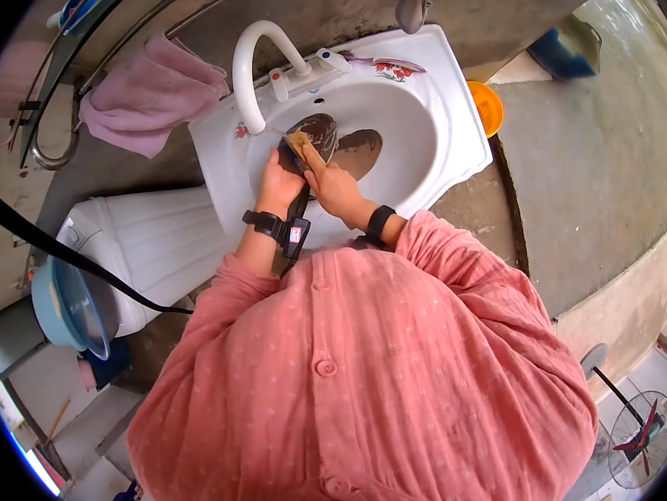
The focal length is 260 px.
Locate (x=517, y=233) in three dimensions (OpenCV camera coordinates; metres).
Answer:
(0.961, -0.076, 1.091)

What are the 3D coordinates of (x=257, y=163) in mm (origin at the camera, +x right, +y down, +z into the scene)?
(-165, -183, 508)

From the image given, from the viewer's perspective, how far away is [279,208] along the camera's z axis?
42.0cm

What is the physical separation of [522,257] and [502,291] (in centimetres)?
120.4

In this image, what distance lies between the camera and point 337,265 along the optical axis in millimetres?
283

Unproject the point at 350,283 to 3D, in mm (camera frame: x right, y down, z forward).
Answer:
(17, 33, 254)

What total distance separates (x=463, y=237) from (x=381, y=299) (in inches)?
7.45

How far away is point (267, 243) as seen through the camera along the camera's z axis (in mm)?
394

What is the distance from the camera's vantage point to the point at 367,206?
39.1 cm

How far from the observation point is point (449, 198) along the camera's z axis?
45.94 inches

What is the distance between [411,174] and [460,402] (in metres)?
0.500

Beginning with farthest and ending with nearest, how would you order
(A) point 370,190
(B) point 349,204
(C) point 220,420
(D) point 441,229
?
(A) point 370,190 → (B) point 349,204 → (D) point 441,229 → (C) point 220,420

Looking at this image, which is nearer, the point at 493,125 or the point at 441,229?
the point at 441,229

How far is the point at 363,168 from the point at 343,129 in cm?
11.0

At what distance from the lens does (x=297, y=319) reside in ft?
0.713

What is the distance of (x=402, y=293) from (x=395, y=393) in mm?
91

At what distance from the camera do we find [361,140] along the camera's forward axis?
558 millimetres

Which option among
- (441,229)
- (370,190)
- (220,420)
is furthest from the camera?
(370,190)

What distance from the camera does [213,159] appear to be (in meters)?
0.514

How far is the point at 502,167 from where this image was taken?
3.293 ft

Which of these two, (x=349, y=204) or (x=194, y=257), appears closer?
(x=349, y=204)

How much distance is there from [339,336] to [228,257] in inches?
9.81

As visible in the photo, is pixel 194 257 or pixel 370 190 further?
pixel 194 257
